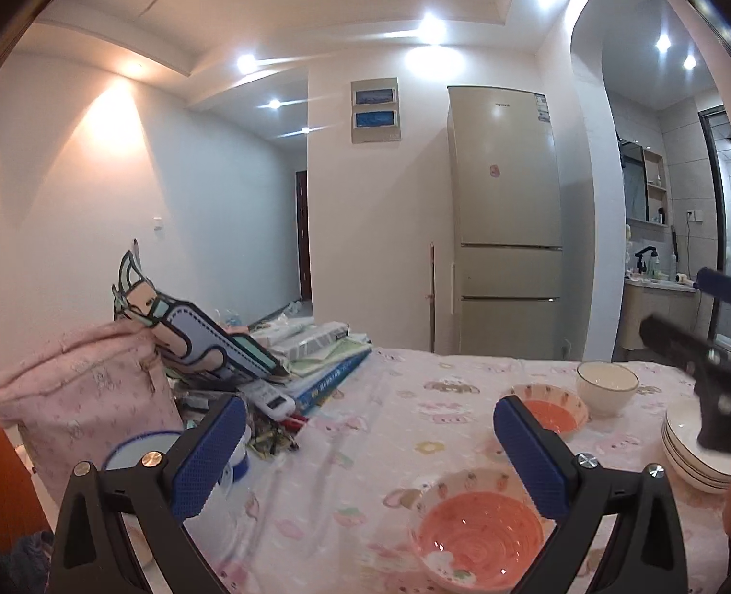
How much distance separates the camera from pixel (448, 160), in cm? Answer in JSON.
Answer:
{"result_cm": 164.9}
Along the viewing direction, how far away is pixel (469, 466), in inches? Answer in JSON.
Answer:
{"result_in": 11.2}
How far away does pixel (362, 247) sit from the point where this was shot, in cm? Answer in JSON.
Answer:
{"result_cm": 185.7}
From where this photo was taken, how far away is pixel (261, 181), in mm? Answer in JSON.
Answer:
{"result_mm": 3301}
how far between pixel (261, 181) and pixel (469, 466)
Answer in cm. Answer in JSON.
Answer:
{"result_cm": 370.3}
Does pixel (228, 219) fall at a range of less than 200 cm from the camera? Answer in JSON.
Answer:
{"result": false}
